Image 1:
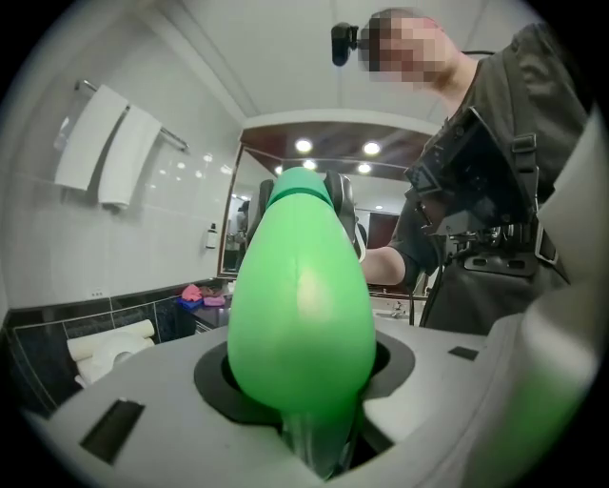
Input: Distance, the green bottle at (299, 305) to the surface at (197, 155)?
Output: approx. 101 cm
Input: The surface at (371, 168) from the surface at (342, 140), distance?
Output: approx. 40 cm
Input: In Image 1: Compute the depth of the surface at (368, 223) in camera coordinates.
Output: approx. 218 cm
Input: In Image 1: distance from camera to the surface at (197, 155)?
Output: approx. 66 cm
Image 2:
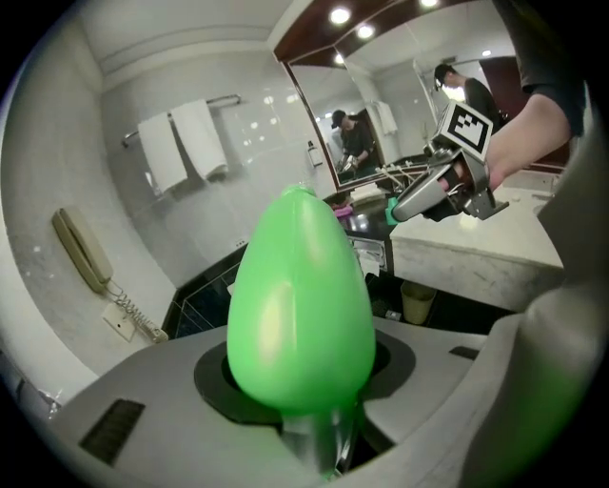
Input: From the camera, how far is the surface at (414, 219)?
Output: approx. 49 cm
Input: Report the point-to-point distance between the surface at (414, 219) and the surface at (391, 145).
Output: approx. 175 cm
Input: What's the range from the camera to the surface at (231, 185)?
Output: approx. 65 cm
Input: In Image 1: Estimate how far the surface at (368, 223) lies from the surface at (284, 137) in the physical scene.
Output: approx. 181 cm
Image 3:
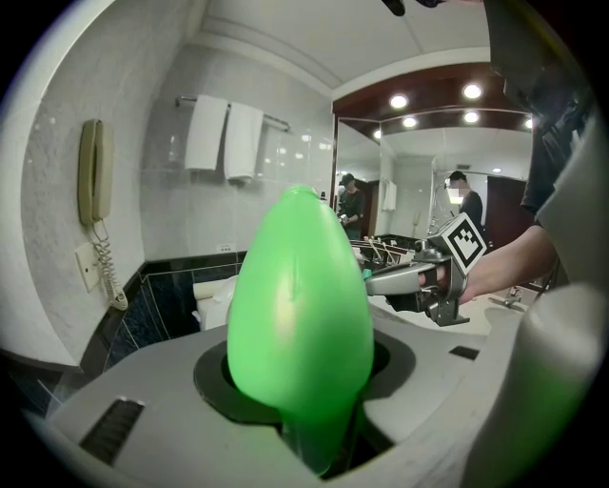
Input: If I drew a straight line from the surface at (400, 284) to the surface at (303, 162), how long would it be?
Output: approx. 93 cm
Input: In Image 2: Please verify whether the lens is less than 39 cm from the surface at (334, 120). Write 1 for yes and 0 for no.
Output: 0
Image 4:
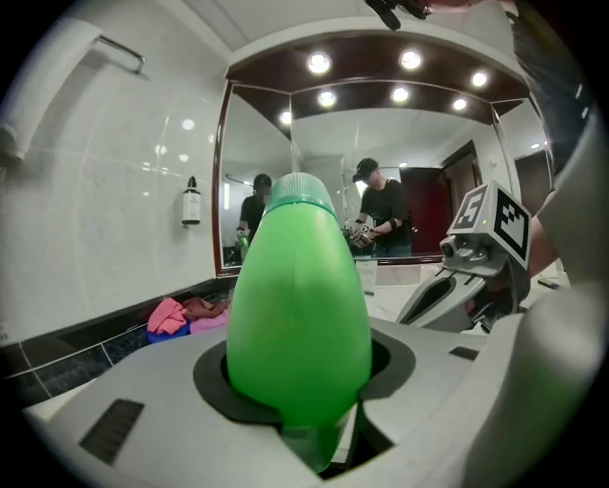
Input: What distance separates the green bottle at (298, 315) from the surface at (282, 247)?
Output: approx. 3 cm
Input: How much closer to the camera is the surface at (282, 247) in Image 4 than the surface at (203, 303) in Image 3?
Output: 52 cm
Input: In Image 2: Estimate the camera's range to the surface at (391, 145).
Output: approx. 153 cm
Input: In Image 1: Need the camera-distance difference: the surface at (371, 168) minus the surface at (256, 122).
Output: approx. 18 cm
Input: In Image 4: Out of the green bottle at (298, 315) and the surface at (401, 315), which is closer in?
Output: the green bottle at (298, 315)
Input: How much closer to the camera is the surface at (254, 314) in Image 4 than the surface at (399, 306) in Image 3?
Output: 14 cm
